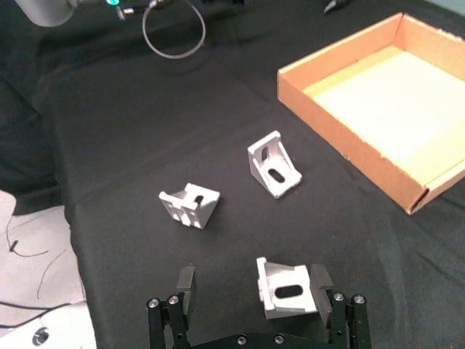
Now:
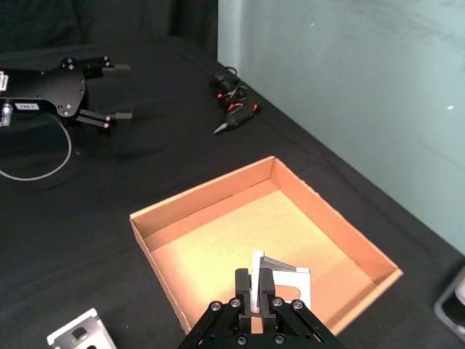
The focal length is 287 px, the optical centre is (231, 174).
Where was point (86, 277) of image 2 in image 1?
[247, 128]
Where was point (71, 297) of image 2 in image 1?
[240, 141]
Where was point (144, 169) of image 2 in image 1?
[266, 49]
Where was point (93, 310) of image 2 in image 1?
[276, 132]
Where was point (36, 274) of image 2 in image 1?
[205, 129]
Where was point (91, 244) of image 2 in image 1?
[241, 107]
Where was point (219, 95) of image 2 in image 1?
out of view
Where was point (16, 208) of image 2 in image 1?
[168, 88]
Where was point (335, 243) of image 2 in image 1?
out of view
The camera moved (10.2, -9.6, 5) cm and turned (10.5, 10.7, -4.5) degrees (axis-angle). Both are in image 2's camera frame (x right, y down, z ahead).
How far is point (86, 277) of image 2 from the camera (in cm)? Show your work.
Same point in image 1: (247, 128)
Lens distortion: small
With the camera's turn undone = (247, 128) rotated by (-10.5, -10.7, 4.5) degrees = (195, 180)
Parallax in x = 195 - 86 = 109 px
Pixels from centre = 195 - 231 = -36 px
Depth = (focal length * move right - pixels from centre * move ahead) / parallax = (287 * 10.2 - (-36) * 5) / 109 = (2927.4 - (-180)) / 109 = 3107.4 / 109 = 28.5 cm
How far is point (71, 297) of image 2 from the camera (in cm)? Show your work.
Same point in image 1: (240, 141)
Lens distortion: small
With the camera's turn undone = (240, 141) rotated by (-10.5, -10.7, 4.5) degrees = (187, 192)
Parallax in x = 187 - 71 = 116 px
Pixels from centre = 187 - 231 = -44 px
Depth = (focal length * move right - pixels from centre * move ahead) / parallax = (287 * 10.2 - (-44) * 5) / 116 = (2927.4 - (-220)) / 116 = 3147.4 / 116 = 27.1 cm
